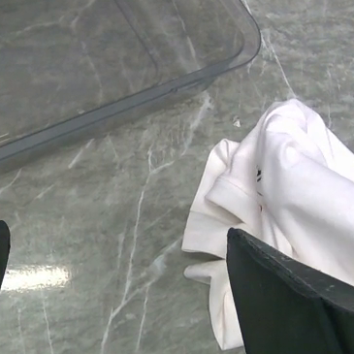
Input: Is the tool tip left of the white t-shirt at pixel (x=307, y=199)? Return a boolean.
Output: True
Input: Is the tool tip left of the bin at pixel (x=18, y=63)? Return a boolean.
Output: False
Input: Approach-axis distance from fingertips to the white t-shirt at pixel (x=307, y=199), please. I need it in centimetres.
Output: The white t-shirt at pixel (x=307, y=199) is 9.7 centimetres ahead.
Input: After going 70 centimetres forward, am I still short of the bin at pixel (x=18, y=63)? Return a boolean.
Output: False
